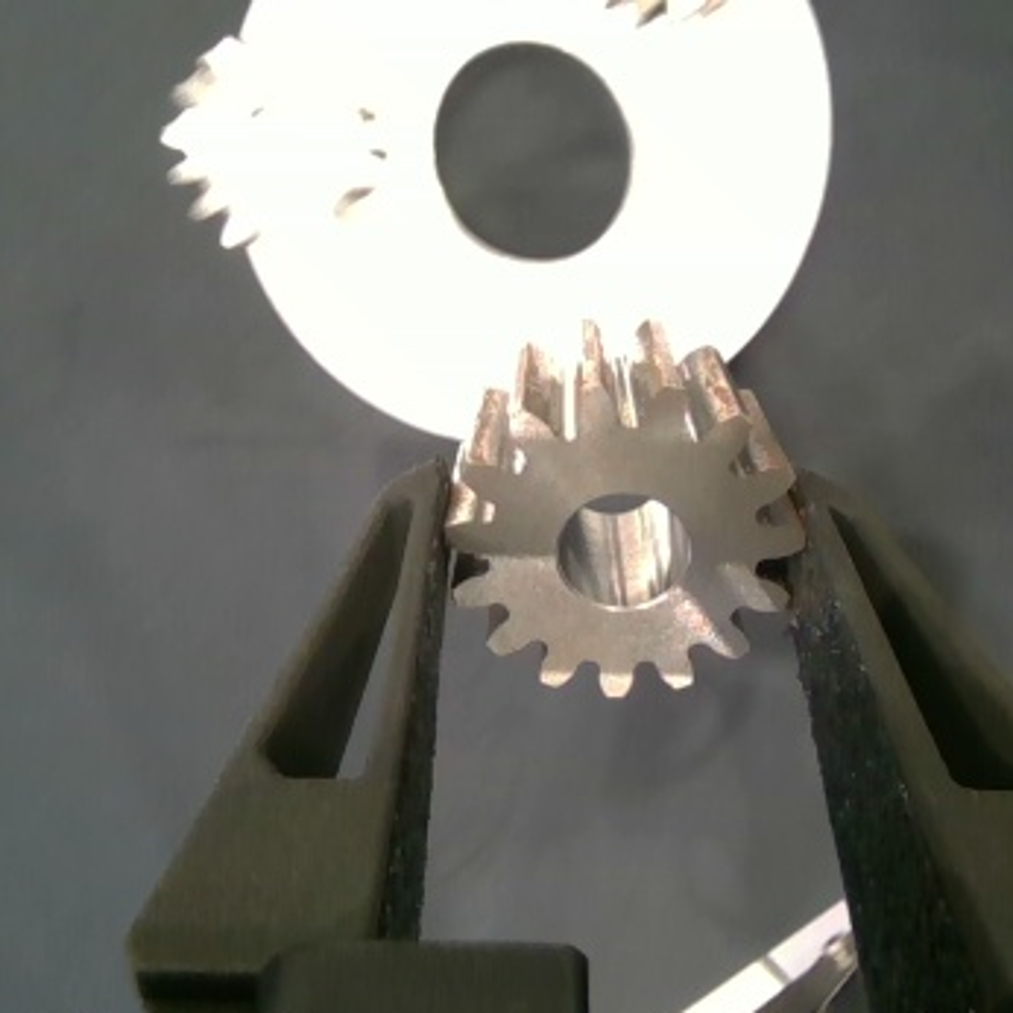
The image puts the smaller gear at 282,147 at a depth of 19.3 cm.
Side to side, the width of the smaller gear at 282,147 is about 3.7 cm.
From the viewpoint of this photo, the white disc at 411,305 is 23.3 cm away.
